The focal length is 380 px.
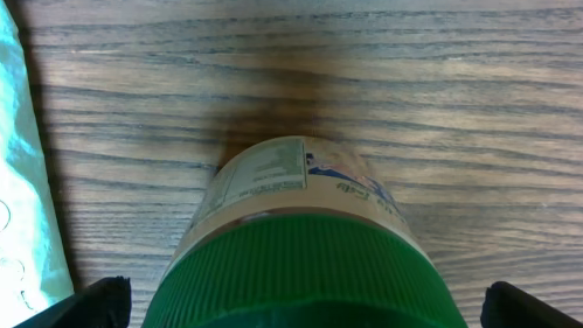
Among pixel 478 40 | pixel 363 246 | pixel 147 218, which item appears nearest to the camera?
pixel 363 246

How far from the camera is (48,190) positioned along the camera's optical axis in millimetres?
128

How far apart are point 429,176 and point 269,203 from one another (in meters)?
0.080

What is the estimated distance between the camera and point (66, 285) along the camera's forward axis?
13.9 centimetres

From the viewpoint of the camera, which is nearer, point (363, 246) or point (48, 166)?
point (363, 246)

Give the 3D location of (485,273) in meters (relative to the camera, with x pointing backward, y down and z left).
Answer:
(-0.149, 0.044, -0.078)

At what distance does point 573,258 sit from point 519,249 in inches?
0.96

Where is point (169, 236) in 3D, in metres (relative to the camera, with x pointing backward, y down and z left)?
(-0.142, 0.027, 0.045)

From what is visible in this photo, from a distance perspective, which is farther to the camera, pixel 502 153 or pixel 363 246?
pixel 502 153

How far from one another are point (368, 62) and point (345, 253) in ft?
0.257

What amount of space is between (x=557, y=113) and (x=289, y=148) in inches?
3.82

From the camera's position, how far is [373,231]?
7.0 centimetres

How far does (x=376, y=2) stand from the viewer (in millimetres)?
116

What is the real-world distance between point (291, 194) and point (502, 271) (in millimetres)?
117

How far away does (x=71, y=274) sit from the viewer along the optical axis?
14.7cm

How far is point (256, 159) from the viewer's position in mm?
105

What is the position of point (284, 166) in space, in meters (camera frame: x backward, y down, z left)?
(-0.093, 0.001, 0.002)

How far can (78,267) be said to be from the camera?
0.146m

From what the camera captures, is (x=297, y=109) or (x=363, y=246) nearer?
(x=363, y=246)

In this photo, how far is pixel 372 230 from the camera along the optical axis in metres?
0.071

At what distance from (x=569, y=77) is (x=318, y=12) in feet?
0.290

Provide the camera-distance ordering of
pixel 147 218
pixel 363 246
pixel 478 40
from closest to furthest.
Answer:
1. pixel 363 246
2. pixel 478 40
3. pixel 147 218

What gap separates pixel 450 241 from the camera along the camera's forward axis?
14.4 centimetres
